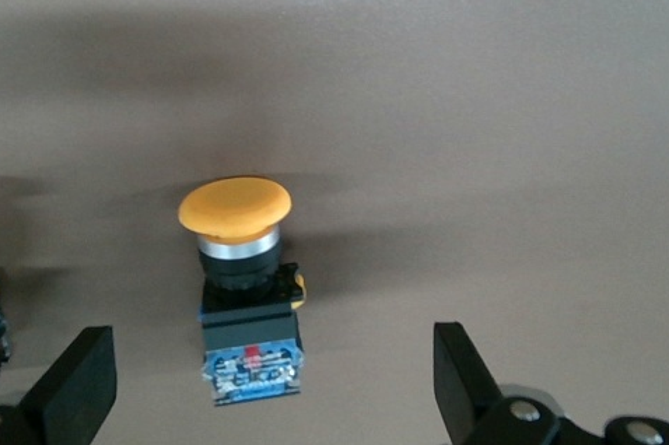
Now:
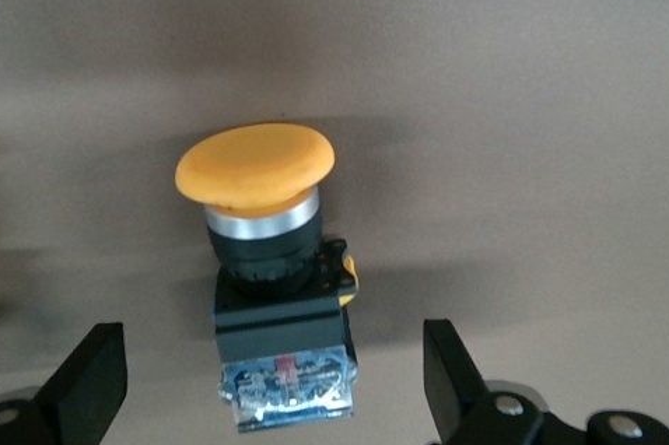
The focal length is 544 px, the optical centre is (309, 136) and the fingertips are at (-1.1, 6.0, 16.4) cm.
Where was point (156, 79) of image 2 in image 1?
[161, 137]
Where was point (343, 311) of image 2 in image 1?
[294, 313]
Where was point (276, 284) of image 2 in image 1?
[247, 292]
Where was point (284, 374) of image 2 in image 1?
[250, 360]
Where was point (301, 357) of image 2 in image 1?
[263, 347]
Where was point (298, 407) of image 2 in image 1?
[260, 386]
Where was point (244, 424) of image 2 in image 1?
[219, 400]
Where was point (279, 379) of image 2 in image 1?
[246, 364]
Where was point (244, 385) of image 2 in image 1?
[220, 368]
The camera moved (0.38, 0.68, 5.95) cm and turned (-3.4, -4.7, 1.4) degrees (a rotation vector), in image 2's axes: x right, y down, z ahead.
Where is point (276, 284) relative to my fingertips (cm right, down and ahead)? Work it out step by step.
Match in image 1: (247, 292)
Lens distortion: small
Corrected for the turn = (247, 292) rotated by (3.4, 4.7, -1.4) degrees = (296, 258)
Shift in y = 258 - 284 = -26 px
Pixels from centre = 258 - 136 = 122 px
Depth = (focal length * move down - pixels from centre * move ahead) / shift = (544 * 0.68 - 122 * 5.95) / (-26) = (369.92 - 725.9) / (-26) = -355.98 / (-26) = 13.7 cm
Right of the camera = (x - centre x) * depth / focal length = (276 - 309) * 13.7 / 544 = -0.8 cm
Down from the camera = (y - centre y) * depth / focal length = (284 - 136) * 13.7 / 544 = 3.7 cm
From the fingertips = (right, down, depth) - fingertips = (-0.8, 3.7, 13.7) - (-1.1, 6.0, 16.4) = (0.3, -2.3, -2.7) cm
Between the fingers? no
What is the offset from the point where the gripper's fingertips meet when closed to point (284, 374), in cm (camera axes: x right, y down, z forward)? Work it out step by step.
Match in image 1: (250, 360)
Lens distortion: small
Corrected for the turn = (250, 360) rotated by (3.4, 4.7, -1.4) degrees = (301, 323)
Shift in y = 323 - 374 = -51 px
Pixels from centre = 323 - 136 = 187 px
Depth = (focal length * move down - pixels from centre * move ahead) / shift = (544 * 0.68 - 187 * 5.95) / (-51) = (369.92 - 1112.65) / (-51) = -742.73 / (-51) = 14.6 cm
Right of the camera = (x - centre x) * depth / focal length = (284 - 309) * 14.6 / 544 = -0.7 cm
Down from the camera = (y - centre y) * depth / focal length = (374 - 136) * 14.6 / 544 = 6.4 cm
From the fingertips = (right, down, depth) - fingertips = (-0.7, 6.4, 14.6) - (-1.1, 6.0, 16.4) = (0.4, 0.4, -1.8) cm
Between the fingers? yes
